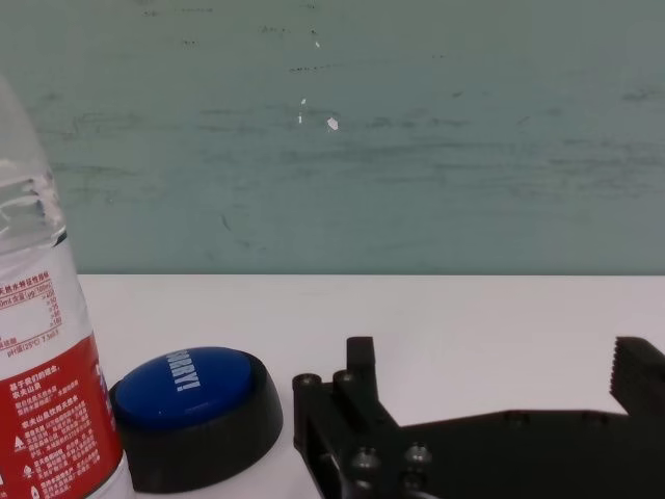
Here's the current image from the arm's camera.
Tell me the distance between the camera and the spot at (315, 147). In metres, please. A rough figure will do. About 0.49 m from the camera.
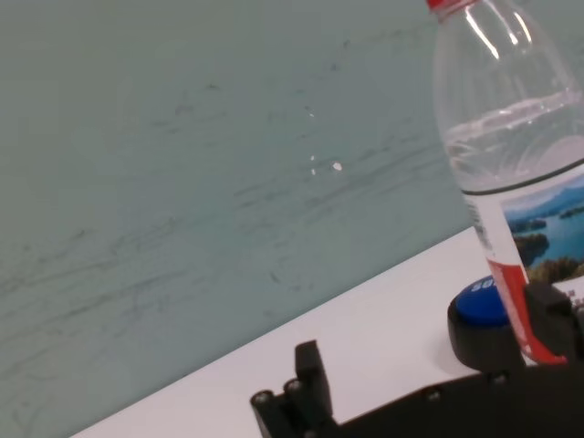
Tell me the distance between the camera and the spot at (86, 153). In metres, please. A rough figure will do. About 0.48 m from the camera.
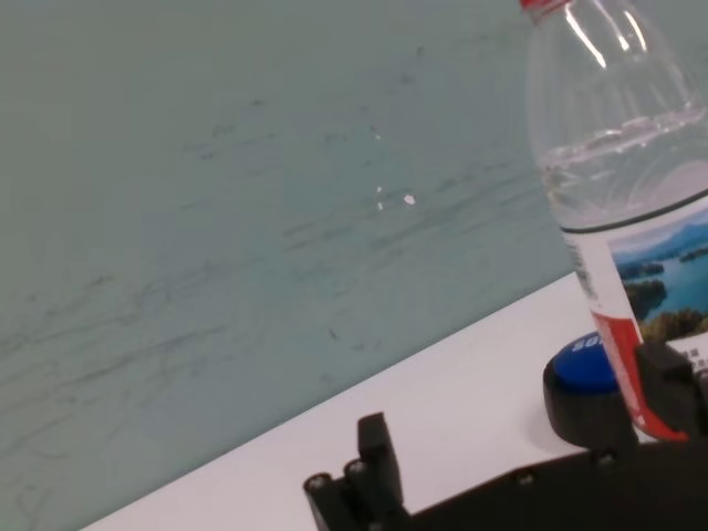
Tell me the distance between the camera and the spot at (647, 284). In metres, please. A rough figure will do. About 0.24 m from the camera.
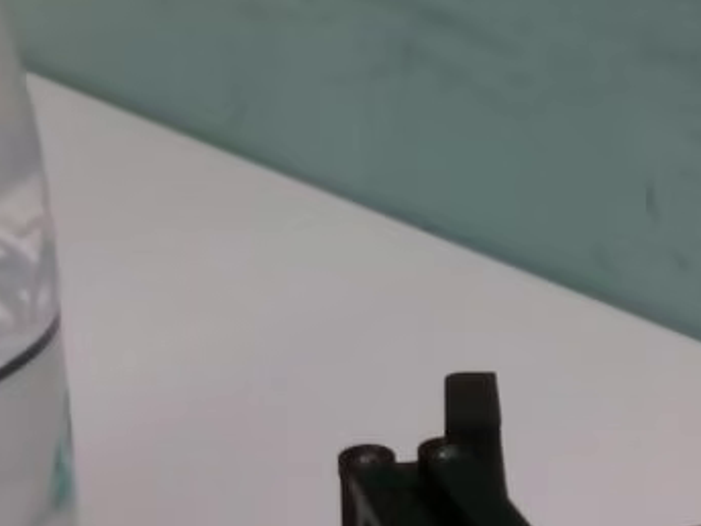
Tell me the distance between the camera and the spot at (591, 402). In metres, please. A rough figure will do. About 0.41 m from the camera.
